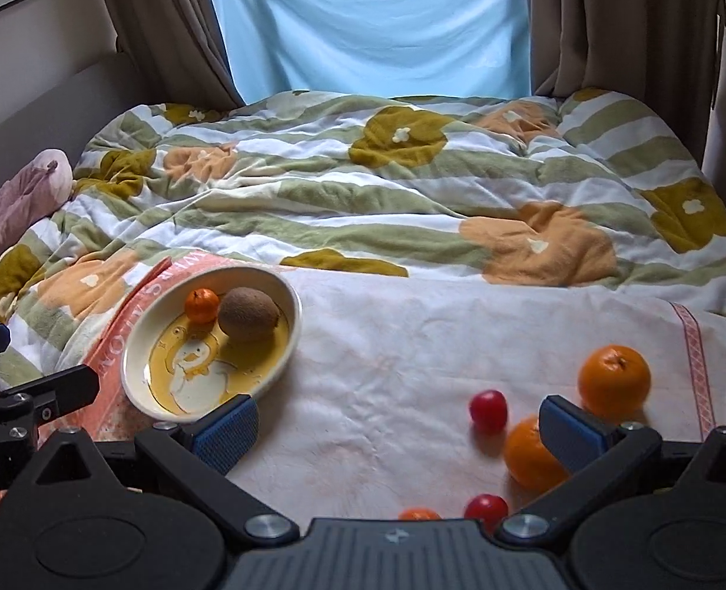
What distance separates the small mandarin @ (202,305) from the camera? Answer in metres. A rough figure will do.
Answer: 0.45 m
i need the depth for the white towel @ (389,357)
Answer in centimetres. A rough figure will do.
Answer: 40 cm
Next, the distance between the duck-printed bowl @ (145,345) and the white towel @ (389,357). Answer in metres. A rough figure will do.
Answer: 0.26 m
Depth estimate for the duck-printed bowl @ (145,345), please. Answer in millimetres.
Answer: 436 mm
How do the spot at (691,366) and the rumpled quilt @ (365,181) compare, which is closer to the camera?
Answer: The spot at (691,366)
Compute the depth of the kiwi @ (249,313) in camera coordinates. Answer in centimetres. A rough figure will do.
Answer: 41 cm
